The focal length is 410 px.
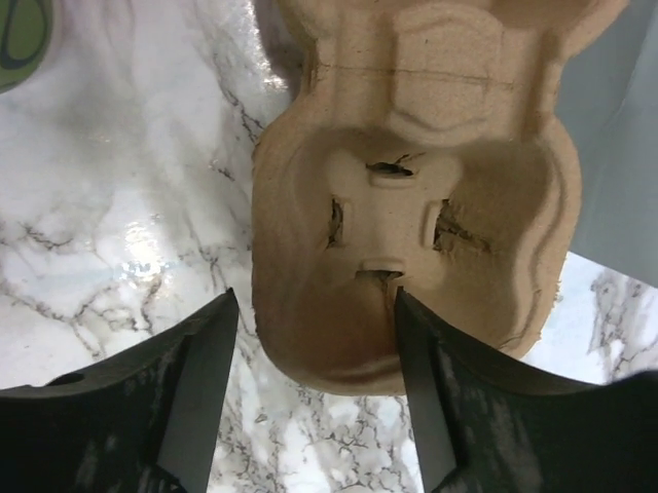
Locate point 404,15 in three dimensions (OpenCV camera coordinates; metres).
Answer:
(0.019, -0.062, 0.106)

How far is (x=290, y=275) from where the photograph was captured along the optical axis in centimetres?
12.5

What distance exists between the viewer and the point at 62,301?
18.3cm

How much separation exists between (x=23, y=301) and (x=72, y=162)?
0.226ft

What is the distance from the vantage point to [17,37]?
12.3cm

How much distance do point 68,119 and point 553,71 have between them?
177mm

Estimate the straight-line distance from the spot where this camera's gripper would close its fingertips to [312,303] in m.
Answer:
0.003

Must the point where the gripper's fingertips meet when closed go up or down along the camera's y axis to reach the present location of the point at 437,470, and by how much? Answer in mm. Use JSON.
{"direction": "down", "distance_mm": 28}

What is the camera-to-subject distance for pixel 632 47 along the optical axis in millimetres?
142

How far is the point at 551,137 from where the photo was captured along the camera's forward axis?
0.119m

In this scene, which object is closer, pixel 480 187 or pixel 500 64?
pixel 500 64

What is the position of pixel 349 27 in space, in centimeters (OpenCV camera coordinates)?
(0.5, -5.9, 10.7)

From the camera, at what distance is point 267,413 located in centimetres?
21.9

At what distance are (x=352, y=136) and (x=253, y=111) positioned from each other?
0.204 feet

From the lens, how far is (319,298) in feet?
0.499

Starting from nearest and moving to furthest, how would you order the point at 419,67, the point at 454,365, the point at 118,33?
the point at 454,365 < the point at 419,67 < the point at 118,33

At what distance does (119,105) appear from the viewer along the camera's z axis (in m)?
0.163

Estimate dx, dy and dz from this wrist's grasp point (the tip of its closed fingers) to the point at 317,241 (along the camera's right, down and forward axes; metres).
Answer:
(0.001, -0.022, -0.009)

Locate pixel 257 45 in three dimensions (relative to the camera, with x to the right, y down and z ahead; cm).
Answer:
(-3.1, -8.3, 16.5)

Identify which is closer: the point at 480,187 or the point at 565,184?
the point at 565,184

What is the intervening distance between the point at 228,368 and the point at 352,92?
9.2 centimetres

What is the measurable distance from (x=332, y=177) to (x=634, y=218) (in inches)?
4.19

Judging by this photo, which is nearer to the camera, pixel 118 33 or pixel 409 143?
pixel 409 143

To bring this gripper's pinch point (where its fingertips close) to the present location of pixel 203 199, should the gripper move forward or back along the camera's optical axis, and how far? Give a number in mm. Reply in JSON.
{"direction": "forward", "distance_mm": 31}

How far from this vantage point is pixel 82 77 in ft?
0.518

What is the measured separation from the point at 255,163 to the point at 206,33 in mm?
82

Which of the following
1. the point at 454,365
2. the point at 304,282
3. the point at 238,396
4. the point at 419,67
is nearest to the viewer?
the point at 454,365
